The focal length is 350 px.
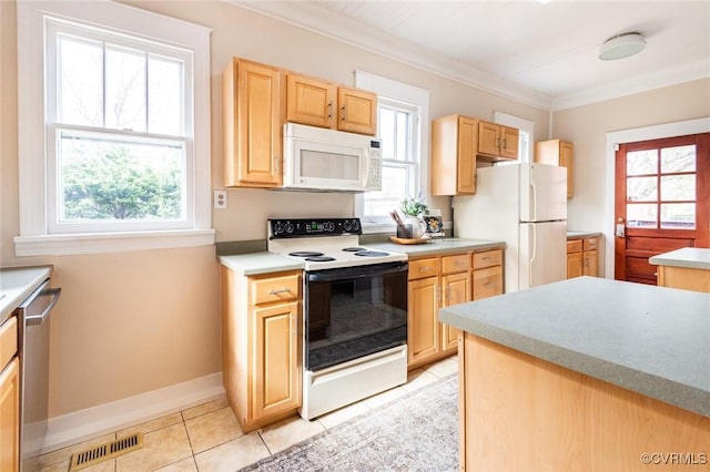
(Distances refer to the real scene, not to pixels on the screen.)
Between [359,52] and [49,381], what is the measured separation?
2.99 m

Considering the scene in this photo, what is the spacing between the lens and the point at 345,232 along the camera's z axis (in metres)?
2.72

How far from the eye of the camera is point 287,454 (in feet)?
5.64

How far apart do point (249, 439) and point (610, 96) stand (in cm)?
517

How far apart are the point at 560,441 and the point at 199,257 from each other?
2046 mm

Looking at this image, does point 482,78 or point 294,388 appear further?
point 482,78

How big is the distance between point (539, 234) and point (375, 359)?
6.42ft

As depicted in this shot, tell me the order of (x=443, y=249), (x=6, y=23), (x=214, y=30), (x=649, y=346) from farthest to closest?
1. (x=443, y=249)
2. (x=214, y=30)
3. (x=6, y=23)
4. (x=649, y=346)

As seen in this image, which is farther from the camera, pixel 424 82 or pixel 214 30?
pixel 424 82

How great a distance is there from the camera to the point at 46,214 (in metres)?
1.78

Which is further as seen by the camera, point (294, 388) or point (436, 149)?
point (436, 149)

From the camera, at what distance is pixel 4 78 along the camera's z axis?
1678 millimetres

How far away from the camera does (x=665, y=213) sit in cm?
382

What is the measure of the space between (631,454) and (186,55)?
8.61 feet

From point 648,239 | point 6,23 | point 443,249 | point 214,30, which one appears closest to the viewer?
point 6,23

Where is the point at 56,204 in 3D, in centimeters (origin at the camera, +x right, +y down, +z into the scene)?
(-156, -17, 182)

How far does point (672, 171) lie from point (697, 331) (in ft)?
13.4

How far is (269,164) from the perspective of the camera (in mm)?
2131

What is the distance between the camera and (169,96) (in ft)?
6.97

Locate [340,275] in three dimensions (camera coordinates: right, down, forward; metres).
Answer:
(-0.09, 0.23, 2.00)

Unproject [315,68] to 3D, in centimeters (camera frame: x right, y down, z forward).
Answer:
(-30, -128, 264)

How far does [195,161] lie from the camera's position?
2.16 metres

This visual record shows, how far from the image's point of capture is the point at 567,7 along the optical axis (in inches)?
100
